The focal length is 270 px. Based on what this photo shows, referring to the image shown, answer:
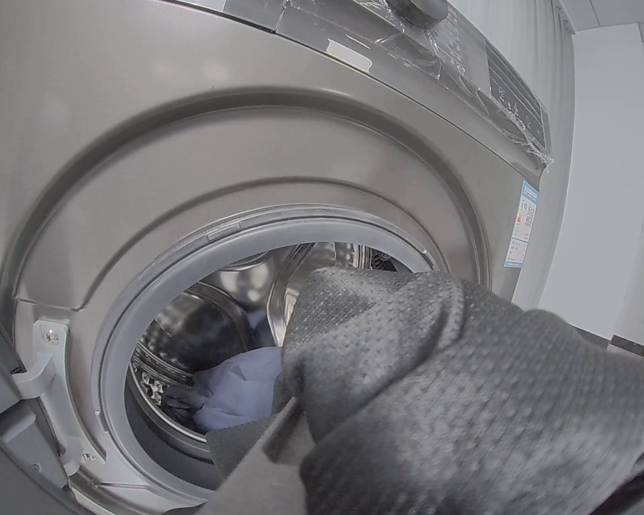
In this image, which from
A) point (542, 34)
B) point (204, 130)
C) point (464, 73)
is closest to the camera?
point (204, 130)

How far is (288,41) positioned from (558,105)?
2.403m

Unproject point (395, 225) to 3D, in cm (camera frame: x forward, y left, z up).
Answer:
(19.8, -5.7, 2.4)

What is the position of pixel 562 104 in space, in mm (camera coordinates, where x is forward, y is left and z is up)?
(1364, -1904, 1188)

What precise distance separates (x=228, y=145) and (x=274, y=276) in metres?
0.351

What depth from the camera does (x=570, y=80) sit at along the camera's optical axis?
1.402 metres

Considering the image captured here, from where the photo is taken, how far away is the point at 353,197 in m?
0.180

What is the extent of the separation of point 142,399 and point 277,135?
268 mm

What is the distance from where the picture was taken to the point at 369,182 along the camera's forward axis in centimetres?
18.1

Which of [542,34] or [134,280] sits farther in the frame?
[542,34]

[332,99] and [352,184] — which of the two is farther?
[352,184]

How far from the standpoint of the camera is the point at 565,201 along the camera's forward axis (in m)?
1.693

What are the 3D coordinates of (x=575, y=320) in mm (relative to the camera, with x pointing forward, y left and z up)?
(1627, -2107, -604)

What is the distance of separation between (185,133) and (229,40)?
5.4 cm

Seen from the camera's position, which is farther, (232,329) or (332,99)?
(232,329)

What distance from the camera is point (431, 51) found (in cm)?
14.4

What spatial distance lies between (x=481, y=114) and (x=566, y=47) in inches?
112.80

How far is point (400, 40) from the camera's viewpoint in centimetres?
13.6

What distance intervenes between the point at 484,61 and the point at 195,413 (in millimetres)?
573

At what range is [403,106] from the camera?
159 millimetres

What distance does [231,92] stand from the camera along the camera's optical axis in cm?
11.8

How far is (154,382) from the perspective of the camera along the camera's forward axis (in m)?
0.399

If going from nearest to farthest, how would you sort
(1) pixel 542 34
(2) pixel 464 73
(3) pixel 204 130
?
(3) pixel 204 130 → (2) pixel 464 73 → (1) pixel 542 34
